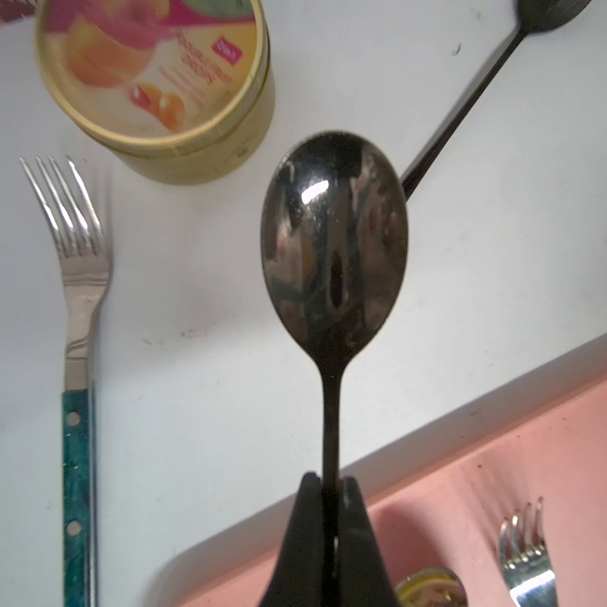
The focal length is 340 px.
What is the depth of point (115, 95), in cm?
14.2
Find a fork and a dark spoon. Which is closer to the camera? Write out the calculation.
Fork: pixel (525, 559), depth ≈ 16.7 cm
Dark spoon: pixel (535, 22), depth ≈ 18.8 cm
Depths: 16.7 < 18.8
Closer to the camera: fork
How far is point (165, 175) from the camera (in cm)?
16.7
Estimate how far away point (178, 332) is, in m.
0.173
